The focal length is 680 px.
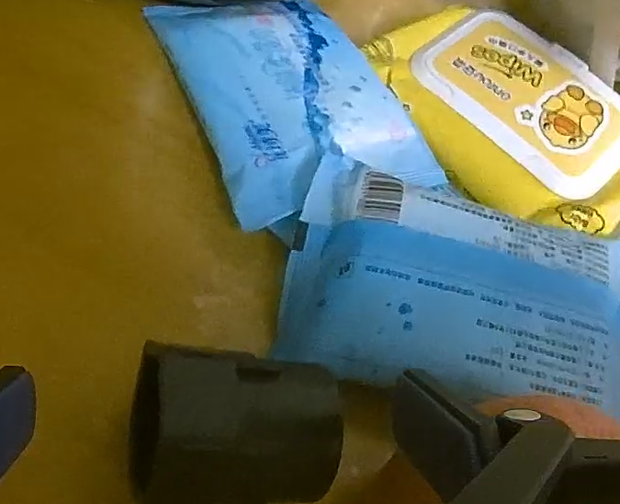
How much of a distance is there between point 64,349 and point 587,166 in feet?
0.651

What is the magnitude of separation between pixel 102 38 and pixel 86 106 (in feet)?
0.135

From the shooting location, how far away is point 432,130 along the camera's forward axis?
26.0cm

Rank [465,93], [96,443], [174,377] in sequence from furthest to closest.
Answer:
[465,93]
[96,443]
[174,377]

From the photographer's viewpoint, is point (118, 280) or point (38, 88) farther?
point (38, 88)

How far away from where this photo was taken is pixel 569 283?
212 millimetres

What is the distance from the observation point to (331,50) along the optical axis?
27.2cm

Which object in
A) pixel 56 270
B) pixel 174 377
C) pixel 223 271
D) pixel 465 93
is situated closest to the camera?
pixel 174 377

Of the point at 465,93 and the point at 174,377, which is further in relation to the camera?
the point at 465,93

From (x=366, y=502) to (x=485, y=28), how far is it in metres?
0.208

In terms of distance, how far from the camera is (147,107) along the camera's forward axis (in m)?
0.253

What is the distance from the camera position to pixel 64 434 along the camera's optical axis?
0.576 ft

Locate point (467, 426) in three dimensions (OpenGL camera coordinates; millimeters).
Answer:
(26, -28, -108)

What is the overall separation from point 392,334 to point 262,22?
0.487ft

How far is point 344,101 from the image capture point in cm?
25.1

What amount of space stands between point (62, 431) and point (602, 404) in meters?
0.162

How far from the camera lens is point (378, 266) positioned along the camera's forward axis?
204 mm

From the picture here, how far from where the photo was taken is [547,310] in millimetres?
207

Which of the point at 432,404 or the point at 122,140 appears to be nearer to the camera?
the point at 432,404

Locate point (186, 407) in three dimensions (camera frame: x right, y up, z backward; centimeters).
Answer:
(-2.7, -3.5, -14.9)

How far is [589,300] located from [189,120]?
0.158 meters

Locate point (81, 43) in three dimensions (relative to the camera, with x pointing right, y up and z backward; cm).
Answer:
(-9.2, 8.5, -26.0)

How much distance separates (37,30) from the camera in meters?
0.257
